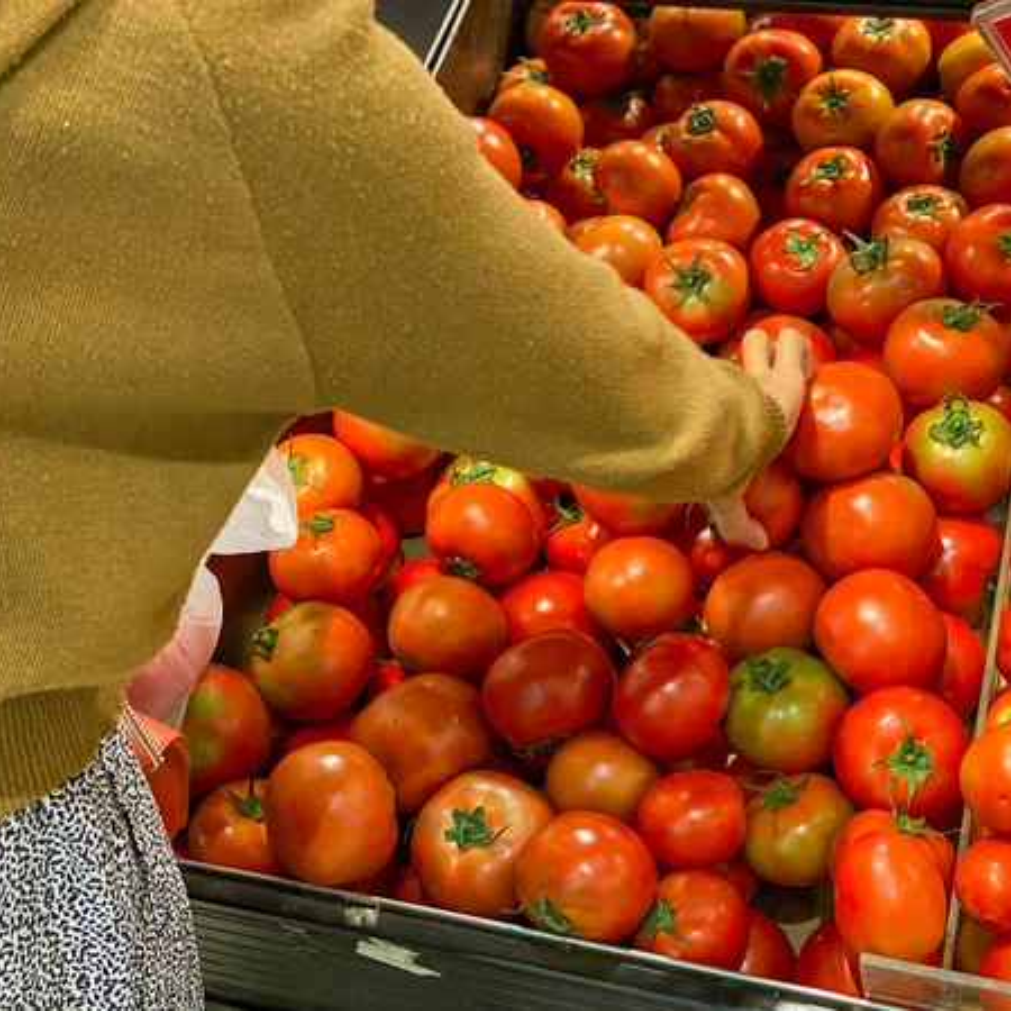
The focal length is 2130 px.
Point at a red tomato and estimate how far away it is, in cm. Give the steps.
Location: (329, 800)
Edges: (308, 747), (351, 881)
Size in the image = sqrt((351 - 308)^2 + (881 - 747)^2) = 141 px
Physical size: about 7.4 cm
Depth = focal length * physical size / size in the image = 2130 * 7.4 / 141 = 111.8 cm
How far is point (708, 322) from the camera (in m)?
1.29
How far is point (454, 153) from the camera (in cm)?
78.0
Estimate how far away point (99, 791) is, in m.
0.87
